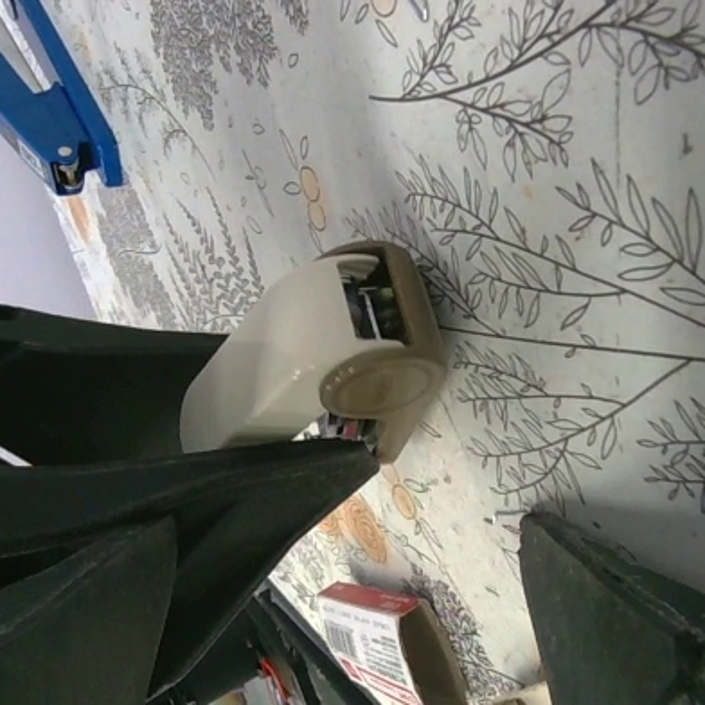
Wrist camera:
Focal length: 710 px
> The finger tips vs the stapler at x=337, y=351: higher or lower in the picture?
lower
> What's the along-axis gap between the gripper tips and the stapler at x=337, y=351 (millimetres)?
14 mm
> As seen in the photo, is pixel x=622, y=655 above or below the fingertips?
below
